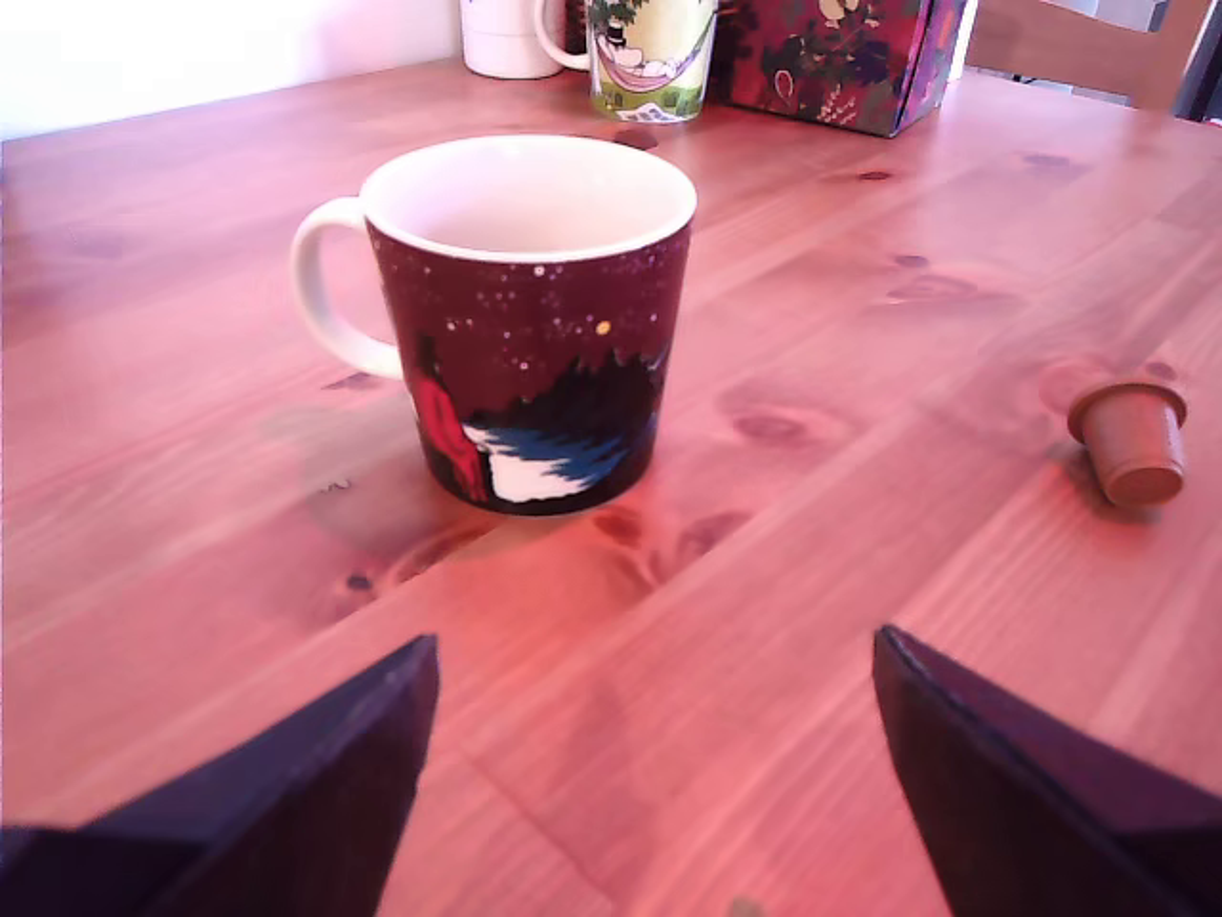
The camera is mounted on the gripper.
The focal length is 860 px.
Operator: the dark maroon coffee cup how wide
Use a full sentence.
Robot: Measured across, the dark maroon coffee cup comes to 10.5 cm.
Operator: Compare the depth of the wooden table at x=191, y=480 and the patterned box; which is closer to the camera? Use a full sentence.
Robot: Weighing the wooden table against the patterned box for camera distance, the nearer is the wooden table.
Operator: Compute the norm of the vector from the pale floral mug at x=650, y=56 to the wooden table. Use a full sentence.
Robot: Measured point to point, the pale floral mug and the wooden table are 36.7 cm apart.
Operator: Of the dark maroon coffee cup and the pale floral mug, which has the smaller depth? Use a full sentence.
Robot: The nearer to the camera, of the dark maroon coffee cup and the pale floral mug, is the dark maroon coffee cup.
